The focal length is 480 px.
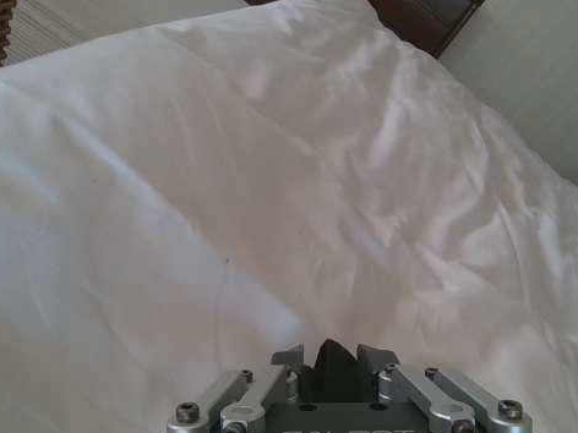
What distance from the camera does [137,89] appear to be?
0.304 m

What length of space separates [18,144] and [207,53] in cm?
25.4

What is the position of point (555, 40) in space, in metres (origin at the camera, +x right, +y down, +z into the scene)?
(1.684, -1.109, 3.050)

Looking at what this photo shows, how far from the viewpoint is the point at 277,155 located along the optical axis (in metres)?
0.387

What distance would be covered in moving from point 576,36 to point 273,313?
3.496 meters

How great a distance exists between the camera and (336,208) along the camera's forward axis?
0.396m

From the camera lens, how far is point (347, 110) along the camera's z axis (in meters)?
0.610

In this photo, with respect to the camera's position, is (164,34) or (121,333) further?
(164,34)

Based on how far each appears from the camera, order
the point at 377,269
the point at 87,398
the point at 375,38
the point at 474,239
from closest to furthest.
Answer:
the point at 87,398, the point at 377,269, the point at 474,239, the point at 375,38

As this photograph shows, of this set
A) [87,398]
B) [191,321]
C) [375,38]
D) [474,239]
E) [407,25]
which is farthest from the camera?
[407,25]

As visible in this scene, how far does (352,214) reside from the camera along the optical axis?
0.408 meters

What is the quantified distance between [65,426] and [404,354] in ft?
0.735

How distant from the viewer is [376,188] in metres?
0.513

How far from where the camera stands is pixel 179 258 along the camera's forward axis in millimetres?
245

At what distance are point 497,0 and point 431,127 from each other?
2.763 meters

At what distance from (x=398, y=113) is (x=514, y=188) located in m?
0.295

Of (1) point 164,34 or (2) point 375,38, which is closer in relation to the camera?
(1) point 164,34

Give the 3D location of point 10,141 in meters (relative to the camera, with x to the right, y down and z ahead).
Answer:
(-0.123, -0.033, 0.219)

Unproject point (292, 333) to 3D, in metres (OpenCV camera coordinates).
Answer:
(0.002, 0.064, 0.262)

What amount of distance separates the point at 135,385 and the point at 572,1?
355.4 cm

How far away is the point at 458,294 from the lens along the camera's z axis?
0.419 m

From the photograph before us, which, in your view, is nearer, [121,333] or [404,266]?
[121,333]

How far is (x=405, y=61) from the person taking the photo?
1.155 metres
